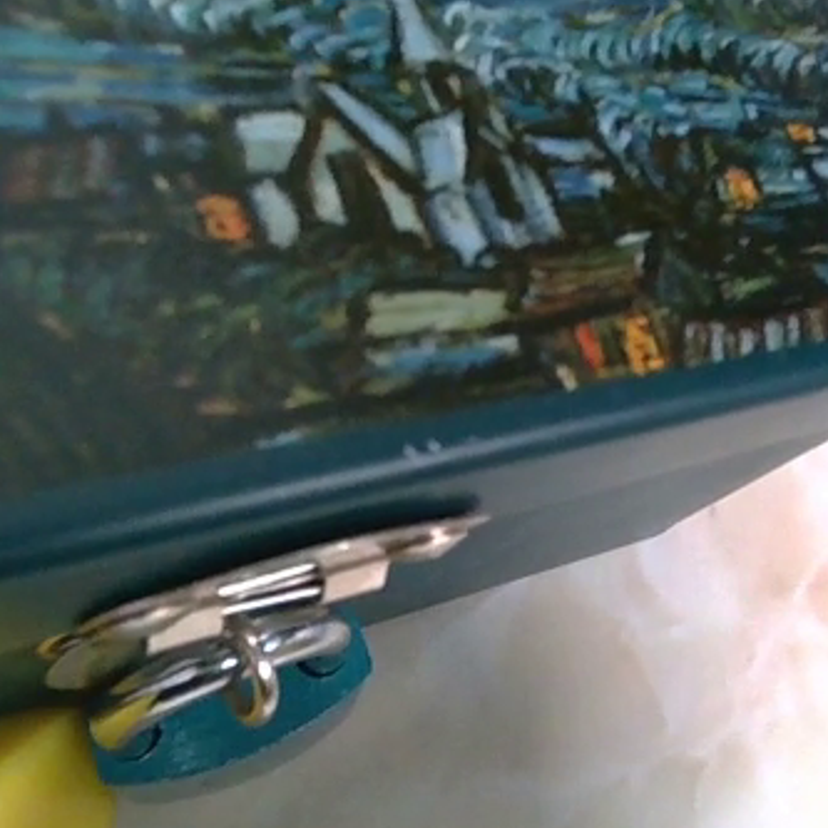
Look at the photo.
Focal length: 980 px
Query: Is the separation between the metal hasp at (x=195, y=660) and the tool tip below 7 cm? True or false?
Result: True
